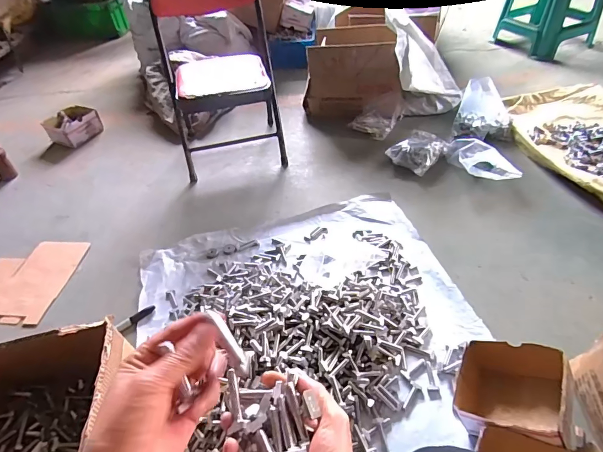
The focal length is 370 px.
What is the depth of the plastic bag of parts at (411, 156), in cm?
117.3
